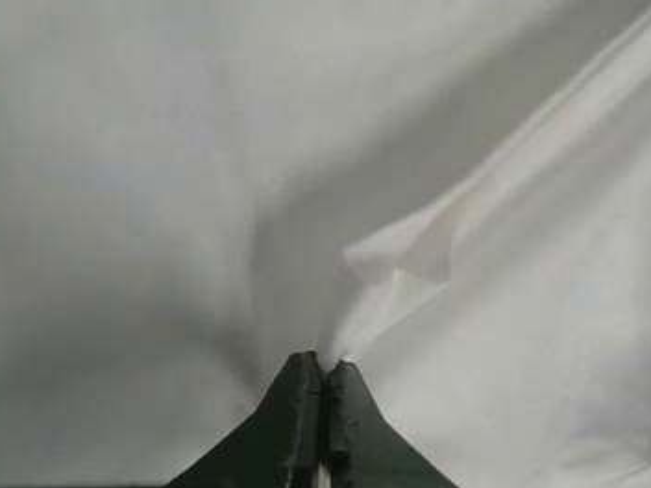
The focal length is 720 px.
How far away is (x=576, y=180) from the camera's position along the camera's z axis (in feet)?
0.665

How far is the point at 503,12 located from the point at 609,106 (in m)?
0.046

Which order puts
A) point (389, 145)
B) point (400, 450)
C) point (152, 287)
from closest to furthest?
point (400, 450), point (152, 287), point (389, 145)

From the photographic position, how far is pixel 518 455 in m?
0.214

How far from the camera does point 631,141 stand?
8.38 inches

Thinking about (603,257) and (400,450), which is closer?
(400,450)

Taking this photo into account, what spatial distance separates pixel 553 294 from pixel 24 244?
0.489ft

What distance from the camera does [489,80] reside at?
182mm

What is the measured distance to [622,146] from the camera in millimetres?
211

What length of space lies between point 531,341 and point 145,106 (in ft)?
0.431

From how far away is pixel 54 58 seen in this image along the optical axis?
122 mm

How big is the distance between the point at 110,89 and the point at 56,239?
2.8cm

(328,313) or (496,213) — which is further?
(496,213)

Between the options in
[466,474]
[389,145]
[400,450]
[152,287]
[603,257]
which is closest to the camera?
[400,450]

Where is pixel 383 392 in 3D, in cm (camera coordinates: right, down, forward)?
(1.4, 3.5, 16.8)

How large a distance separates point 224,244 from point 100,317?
0.029m

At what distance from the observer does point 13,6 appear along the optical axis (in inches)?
4.56

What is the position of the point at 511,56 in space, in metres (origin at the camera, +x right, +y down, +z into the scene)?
(0.047, -0.048, 0.186)

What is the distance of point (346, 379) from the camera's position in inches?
5.05

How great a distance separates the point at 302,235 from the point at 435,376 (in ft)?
0.171

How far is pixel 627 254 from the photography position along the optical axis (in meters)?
0.245

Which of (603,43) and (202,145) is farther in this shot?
(603,43)

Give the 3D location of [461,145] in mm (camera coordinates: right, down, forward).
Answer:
(33, -24, 176)
